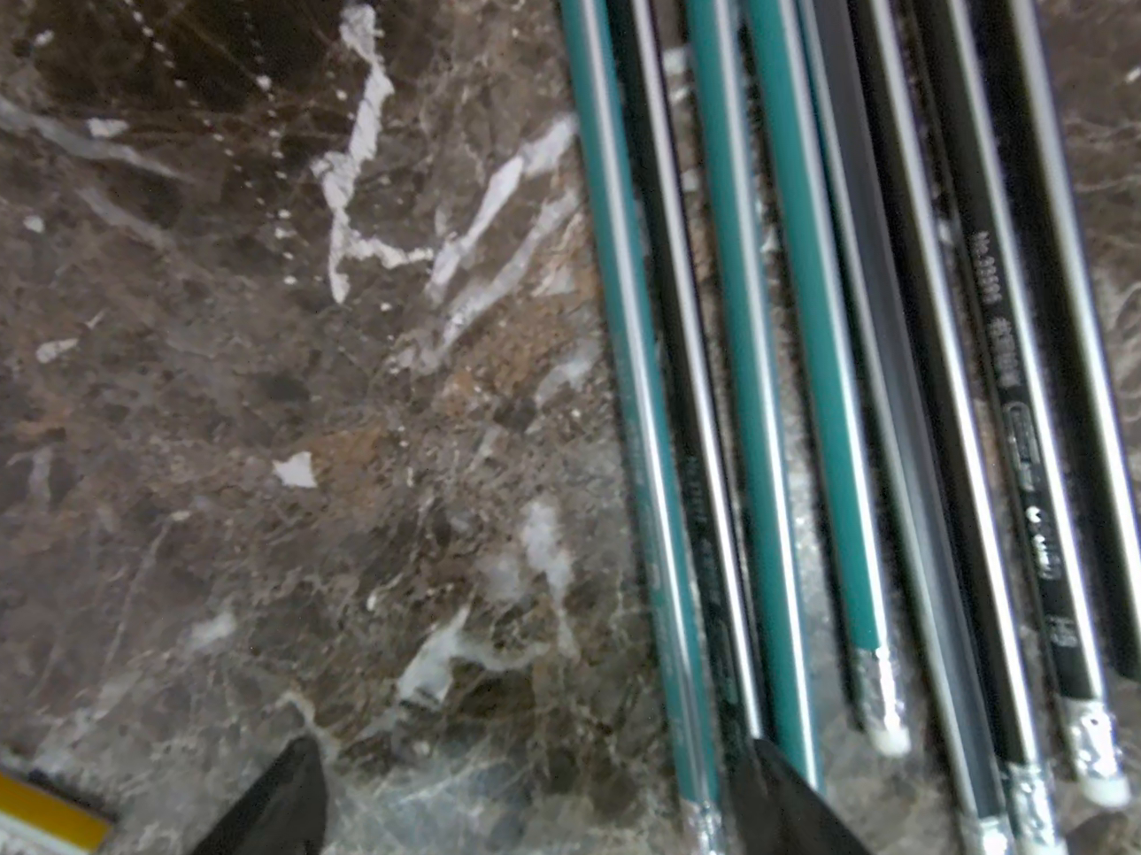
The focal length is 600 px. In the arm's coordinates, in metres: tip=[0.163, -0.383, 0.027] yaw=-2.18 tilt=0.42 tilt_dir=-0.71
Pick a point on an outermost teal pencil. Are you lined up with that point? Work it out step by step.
Outermost teal pencil: pixel (627, 363)
Going straight down, the gripper lands at: (525, 718)
Offset right in the image ≈ 0.018 m
Offset up in the image ≈ 0.062 m
Image right, in the arm's axes = (cos(yaw), sin(yaw)) = (cos(-2.18), sin(-2.18)) = (-0.572, -0.820)
Image up, in the arm's axes = (-sin(yaw), cos(yaw)) = (0.820, -0.572)
Move = offset right × image right + offset up × image up = 0.018 × (-0.572, -0.820) + 0.062 × (0.820, -0.572) = (0.041, -0.050) m
New position = tip + move = (0.163, -0.383) + (0.041, -0.050) = (0.204, -0.433) m
Distance to move = √(0.041² + (-0.050)²) = 0.065 m
Lined up (within 0.02 m)? 0.065 ≥ 0.02, so no
